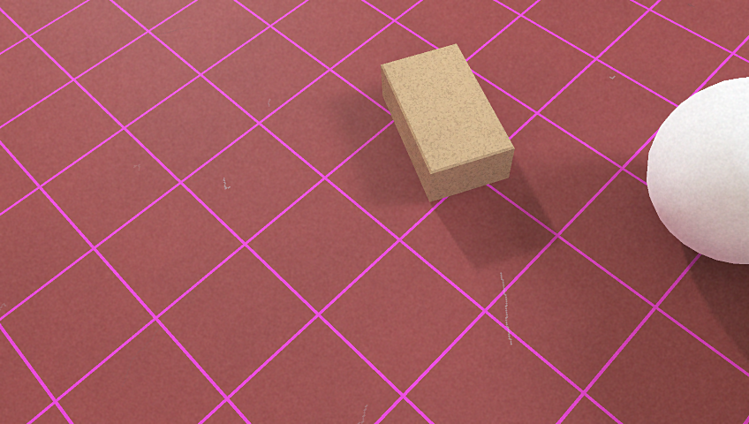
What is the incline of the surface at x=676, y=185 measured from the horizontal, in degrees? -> 77
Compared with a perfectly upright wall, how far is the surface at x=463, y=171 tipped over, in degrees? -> 0
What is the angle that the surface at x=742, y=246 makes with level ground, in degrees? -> 89
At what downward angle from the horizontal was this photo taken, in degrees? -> 58
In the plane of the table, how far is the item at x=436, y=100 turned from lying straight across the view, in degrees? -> 72
